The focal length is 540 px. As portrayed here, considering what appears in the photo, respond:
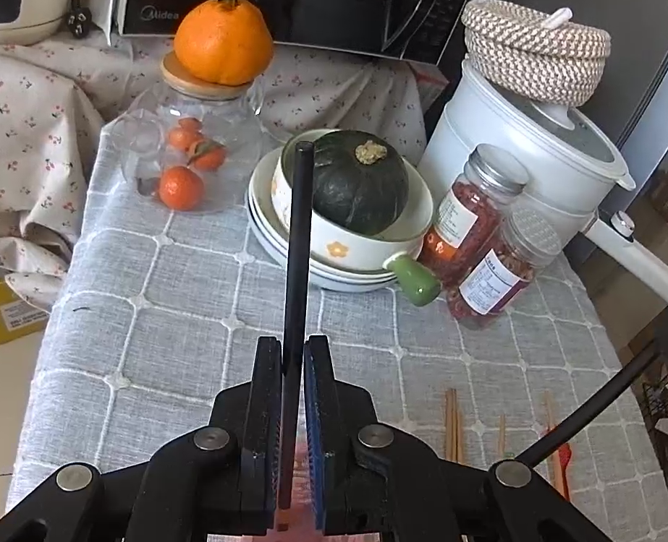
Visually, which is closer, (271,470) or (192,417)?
(271,470)

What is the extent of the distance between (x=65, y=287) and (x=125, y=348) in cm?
9.1

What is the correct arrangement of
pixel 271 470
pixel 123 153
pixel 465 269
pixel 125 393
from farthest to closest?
pixel 465 269
pixel 123 153
pixel 125 393
pixel 271 470

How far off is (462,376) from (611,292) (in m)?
1.095

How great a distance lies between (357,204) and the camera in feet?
1.164

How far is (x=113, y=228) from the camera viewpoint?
352mm

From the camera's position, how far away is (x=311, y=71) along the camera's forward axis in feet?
1.829

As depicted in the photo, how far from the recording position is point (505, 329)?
0.447m

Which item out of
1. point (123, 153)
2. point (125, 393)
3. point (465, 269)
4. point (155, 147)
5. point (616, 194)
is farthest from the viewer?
point (616, 194)

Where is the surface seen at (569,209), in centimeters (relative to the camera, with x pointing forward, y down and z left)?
(42.6, -6.0, -25.4)

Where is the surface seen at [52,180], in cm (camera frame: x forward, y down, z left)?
(42.0, -9.8, 31.5)

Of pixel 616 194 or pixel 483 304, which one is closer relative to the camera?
pixel 483 304

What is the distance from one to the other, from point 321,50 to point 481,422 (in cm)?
49.3

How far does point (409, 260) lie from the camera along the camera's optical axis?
0.369 metres

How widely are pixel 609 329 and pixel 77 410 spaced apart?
128.3 cm

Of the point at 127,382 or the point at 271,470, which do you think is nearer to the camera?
the point at 271,470

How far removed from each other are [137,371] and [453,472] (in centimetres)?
26.4

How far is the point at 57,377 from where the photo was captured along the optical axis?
25.6 centimetres

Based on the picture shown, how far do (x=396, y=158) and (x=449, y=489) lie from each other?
0.347m

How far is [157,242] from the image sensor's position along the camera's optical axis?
0.361 m

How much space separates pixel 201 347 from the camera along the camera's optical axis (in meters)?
0.314

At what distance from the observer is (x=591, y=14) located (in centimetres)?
52.4

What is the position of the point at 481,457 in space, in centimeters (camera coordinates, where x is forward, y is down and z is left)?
(33.4, 15.6, -12.5)
